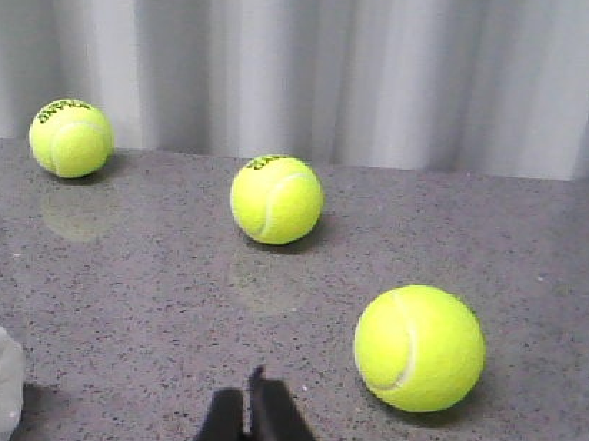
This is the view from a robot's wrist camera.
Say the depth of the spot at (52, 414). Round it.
36 cm
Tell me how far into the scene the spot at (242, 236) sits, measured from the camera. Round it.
54 cm
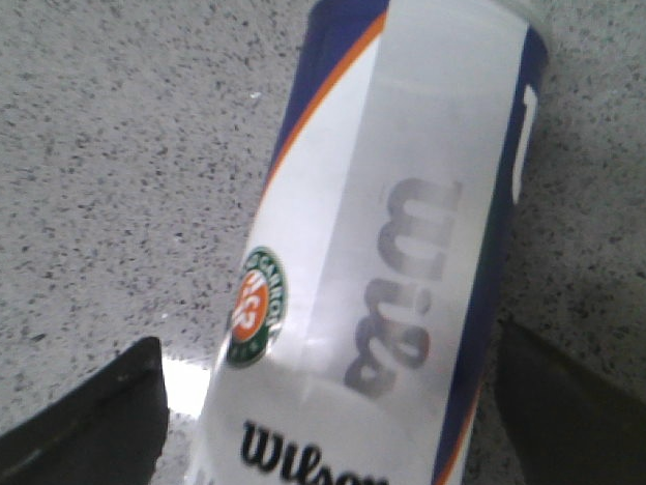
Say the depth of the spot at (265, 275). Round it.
13 cm
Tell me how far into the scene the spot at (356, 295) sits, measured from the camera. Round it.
12 cm
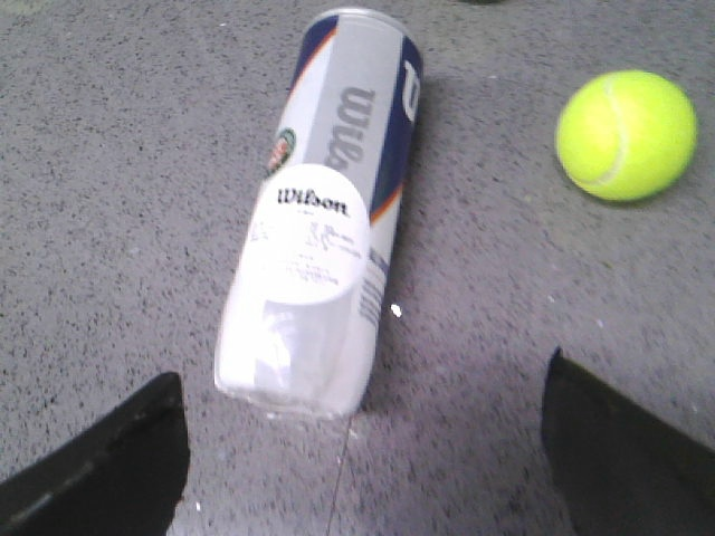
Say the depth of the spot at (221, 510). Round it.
27 cm
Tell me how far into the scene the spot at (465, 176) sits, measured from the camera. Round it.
34 cm
